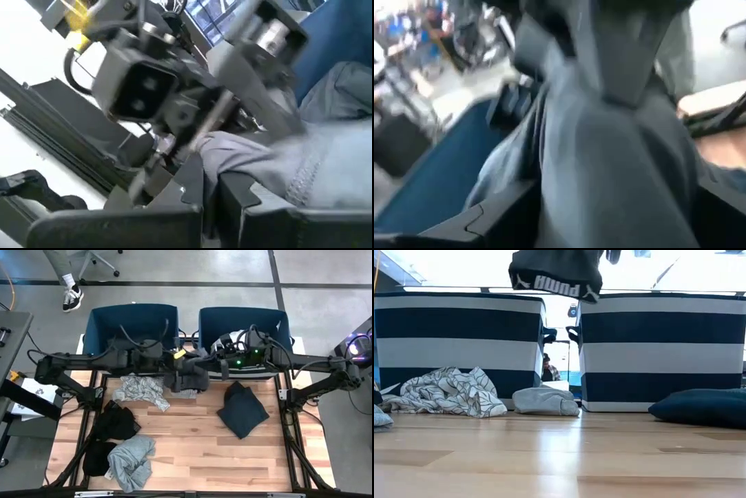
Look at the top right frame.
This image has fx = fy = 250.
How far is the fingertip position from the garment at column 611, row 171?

4.2 centimeters

